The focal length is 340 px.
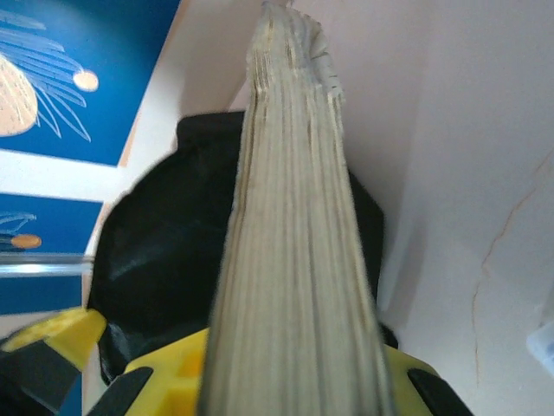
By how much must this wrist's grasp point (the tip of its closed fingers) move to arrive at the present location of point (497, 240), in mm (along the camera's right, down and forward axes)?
(159, -10, 149)

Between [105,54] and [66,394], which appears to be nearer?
[66,394]

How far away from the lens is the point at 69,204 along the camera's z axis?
0.747 meters

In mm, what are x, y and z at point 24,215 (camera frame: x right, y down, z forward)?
(-547, 16, 735)

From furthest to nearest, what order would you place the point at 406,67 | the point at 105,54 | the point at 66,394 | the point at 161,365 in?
the point at 105,54, the point at 406,67, the point at 66,394, the point at 161,365

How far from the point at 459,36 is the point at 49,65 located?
531mm

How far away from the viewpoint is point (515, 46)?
246 mm

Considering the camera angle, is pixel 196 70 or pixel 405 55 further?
pixel 196 70

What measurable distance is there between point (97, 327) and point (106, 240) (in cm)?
6.9

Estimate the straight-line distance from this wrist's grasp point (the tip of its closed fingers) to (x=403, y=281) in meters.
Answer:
0.236

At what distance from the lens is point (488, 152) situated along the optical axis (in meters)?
0.254

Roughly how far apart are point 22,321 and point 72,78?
2.017 ft

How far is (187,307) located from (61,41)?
1.424ft

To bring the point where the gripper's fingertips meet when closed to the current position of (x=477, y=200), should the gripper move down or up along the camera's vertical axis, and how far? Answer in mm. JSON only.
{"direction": "up", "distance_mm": 39}

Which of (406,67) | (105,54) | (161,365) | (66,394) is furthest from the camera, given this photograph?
(105,54)

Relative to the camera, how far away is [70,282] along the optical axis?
902mm

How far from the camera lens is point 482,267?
0.249m

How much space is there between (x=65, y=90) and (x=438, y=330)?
0.599 m

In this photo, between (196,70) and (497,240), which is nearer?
(497,240)

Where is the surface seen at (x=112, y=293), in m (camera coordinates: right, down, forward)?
(-0.130, 0.068, 0.269)

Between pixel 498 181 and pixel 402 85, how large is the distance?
0.422 ft

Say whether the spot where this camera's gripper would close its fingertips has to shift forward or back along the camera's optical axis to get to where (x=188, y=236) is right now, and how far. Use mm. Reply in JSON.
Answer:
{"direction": "forward", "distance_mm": 186}

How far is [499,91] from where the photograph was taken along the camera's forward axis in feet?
0.827

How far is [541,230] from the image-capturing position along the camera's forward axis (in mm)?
223

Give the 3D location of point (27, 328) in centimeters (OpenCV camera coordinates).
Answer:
(-19.6, 9.5, 26.6)

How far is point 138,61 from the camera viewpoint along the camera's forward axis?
1.724ft

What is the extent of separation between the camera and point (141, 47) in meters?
0.507
